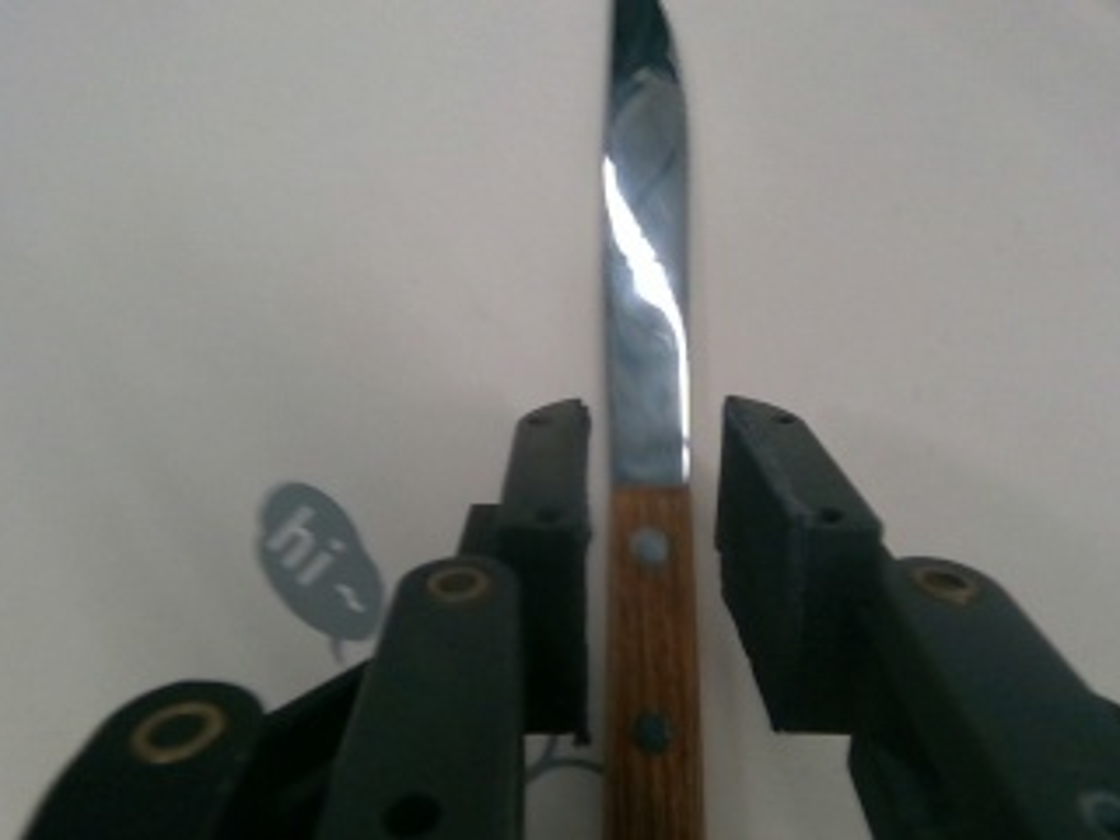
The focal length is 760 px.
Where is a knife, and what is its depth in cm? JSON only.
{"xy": [652, 754], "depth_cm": 9.6}
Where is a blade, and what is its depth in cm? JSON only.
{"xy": [642, 169], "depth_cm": 14.0}
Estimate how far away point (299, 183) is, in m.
0.150
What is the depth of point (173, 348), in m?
0.147
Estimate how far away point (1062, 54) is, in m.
0.134
